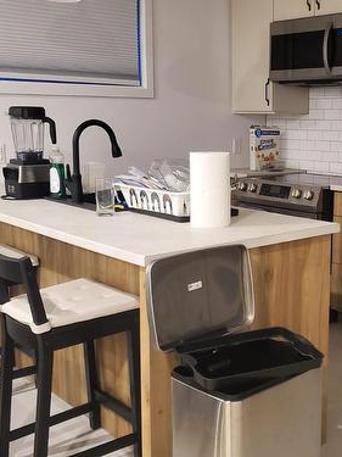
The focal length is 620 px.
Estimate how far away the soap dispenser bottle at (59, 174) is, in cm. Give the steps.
Endpoints: (56, 145), (57, 198)
Actual size ≈ 25.3 cm
Size in the image = √((57 − 56)² + (198 − 145)²) = 53 px
Distance = focal length × actual size / size in the image = 620 × 25.3 / 53 = 296.0 cm
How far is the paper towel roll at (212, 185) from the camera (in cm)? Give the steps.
Endpoints: (209, 151), (209, 228)
Actual size ≈ 27.9 cm
Size in the image = 228 − 151 = 77 px
Distance = focal length × actual size / size in the image = 620 × 27.9 / 77 = 224.6 cm
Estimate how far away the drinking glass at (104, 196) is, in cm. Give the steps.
Endpoints: (104, 178), (105, 215)
Actual size ≈ 15.7 cm
Size in the image = √((105 − 104)² + (215 − 178)²) = 37 px
Distance = focal length × actual size / size in the image = 620 × 15.7 / 37 = 263.1 cm
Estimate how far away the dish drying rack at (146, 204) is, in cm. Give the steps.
Endpoints: (115, 197), (189, 207)
Actual size ≈ 30.6 cm
Size in the image = √((189 − 115)² + (207 − 197)²) = 75 px
Distance = focal length × actual size / size in the image = 620 × 30.6 / 75 = 253.0 cm
